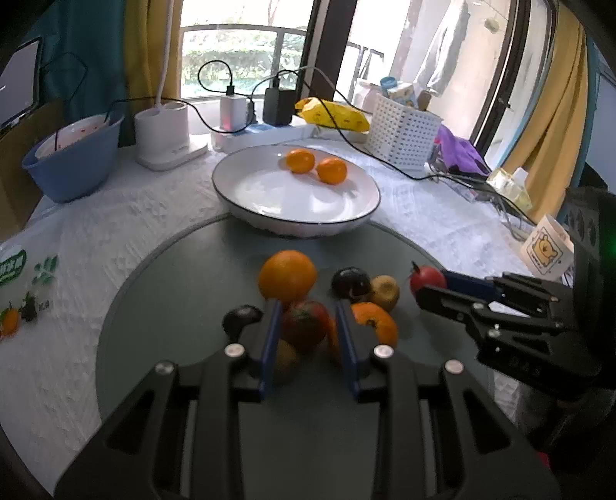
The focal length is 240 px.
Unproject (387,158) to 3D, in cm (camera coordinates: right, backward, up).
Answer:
(13.9, -36.5, 15.4)

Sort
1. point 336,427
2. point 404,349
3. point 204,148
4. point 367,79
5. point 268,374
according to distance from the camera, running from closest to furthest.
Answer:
point 268,374 → point 336,427 → point 404,349 → point 204,148 → point 367,79

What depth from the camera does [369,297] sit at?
0.535 feet

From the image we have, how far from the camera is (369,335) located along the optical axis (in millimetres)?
88

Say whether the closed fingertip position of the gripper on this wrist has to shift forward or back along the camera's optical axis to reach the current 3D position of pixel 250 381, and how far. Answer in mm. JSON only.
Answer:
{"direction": "back", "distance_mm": 63}

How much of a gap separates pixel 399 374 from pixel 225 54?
2.108m

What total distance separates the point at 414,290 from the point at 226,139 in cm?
31.1

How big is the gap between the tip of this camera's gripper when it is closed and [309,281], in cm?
2.0

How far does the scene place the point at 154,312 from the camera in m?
0.135

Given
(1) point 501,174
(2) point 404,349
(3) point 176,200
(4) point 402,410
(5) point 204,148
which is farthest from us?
(1) point 501,174

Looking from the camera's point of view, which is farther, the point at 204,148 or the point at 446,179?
the point at 446,179

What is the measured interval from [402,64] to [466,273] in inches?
89.58

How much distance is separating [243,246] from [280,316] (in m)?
0.103

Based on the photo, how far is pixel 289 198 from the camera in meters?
0.248

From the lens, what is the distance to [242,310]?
131mm

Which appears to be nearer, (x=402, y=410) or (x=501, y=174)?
(x=402, y=410)

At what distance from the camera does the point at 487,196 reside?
14.87 inches

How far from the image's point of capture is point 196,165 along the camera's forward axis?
28.2 cm

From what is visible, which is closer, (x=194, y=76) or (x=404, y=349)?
(x=404, y=349)

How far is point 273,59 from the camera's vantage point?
4.742 ft

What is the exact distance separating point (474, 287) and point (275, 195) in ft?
0.690

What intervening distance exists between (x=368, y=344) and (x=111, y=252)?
21.7cm

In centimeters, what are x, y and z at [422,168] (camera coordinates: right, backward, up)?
(21.9, -39.0, 15.1)

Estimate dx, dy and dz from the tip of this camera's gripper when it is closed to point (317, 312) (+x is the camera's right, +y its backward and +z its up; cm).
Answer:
(0.7, 0.5, 0.0)

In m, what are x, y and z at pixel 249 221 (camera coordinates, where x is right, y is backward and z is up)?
(-0.046, -0.187, 0.022)

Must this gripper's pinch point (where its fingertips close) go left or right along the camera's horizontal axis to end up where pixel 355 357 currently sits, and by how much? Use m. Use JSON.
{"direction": "right", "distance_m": 0.018}

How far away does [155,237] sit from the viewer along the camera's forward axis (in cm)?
18.4
